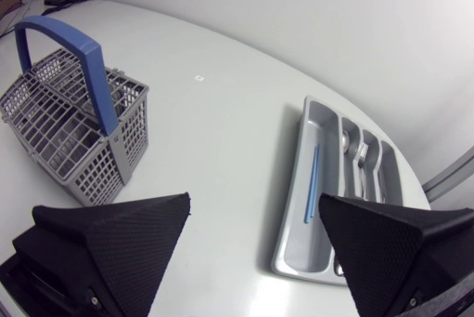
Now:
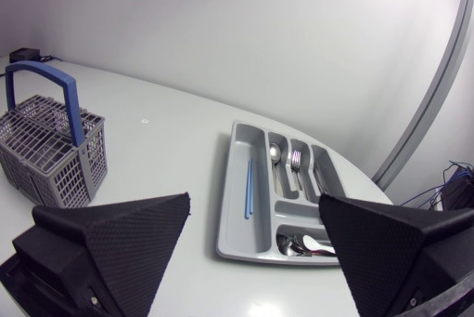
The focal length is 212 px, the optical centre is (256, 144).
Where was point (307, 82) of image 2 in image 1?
[387, 65]
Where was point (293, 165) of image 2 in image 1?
[360, 160]
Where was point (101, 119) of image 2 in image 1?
[144, 88]
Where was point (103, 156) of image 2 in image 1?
[144, 130]
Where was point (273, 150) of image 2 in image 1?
[343, 138]
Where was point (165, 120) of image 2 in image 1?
[225, 79]
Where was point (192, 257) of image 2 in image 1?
[242, 266]
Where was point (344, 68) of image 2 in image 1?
[428, 61]
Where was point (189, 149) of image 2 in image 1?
[252, 122]
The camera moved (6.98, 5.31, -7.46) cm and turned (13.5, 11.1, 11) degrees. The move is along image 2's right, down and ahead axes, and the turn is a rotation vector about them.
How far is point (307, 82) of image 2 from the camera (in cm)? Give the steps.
In image 1: (387, 65)
Lens distortion: too large to triangulate
Estimated depth ≈ 72.3 cm
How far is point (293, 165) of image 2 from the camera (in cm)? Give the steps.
In image 1: (360, 160)
Lens distortion: too large to triangulate
Estimated depth ≈ 55.1 cm
